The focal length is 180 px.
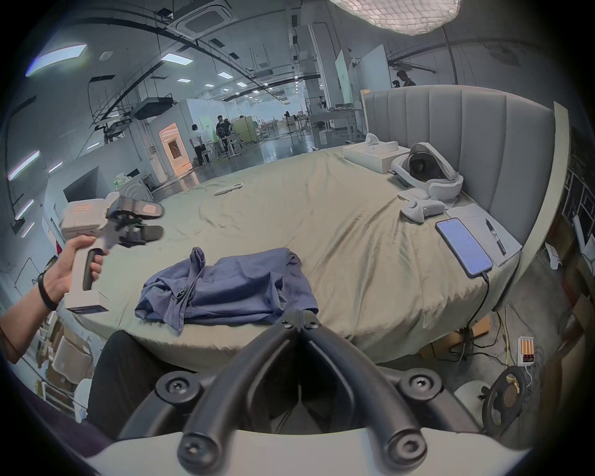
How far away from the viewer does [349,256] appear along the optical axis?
13.21 inches

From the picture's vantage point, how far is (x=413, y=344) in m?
0.232

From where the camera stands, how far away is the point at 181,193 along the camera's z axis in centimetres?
116.5

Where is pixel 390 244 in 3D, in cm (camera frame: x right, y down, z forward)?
(19.0, 1.4, 33.1)

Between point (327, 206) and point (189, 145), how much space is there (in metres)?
7.693

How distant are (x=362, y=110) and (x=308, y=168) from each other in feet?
11.396

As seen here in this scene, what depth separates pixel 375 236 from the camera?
36.0 cm

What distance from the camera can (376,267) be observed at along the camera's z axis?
298 mm

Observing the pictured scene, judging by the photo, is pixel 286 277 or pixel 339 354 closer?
pixel 339 354

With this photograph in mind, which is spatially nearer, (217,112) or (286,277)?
(286,277)

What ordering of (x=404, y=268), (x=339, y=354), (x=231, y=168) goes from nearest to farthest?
(x=339, y=354)
(x=404, y=268)
(x=231, y=168)

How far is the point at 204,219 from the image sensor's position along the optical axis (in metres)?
0.623

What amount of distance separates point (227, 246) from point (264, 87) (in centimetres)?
728.9

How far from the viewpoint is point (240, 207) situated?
24.59 inches

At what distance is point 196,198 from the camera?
886 millimetres

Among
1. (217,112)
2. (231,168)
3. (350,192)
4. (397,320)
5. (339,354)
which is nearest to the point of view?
(339,354)

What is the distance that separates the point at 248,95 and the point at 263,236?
24.406 ft

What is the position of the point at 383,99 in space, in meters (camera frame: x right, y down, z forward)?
(0.448, -0.728, 0.661)

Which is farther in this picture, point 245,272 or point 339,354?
point 245,272

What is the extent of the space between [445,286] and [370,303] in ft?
0.470

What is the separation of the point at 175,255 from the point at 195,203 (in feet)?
1.471

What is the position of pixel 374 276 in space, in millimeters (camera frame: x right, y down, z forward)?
(135, 66, 285)

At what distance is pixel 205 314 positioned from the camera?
0.893 ft
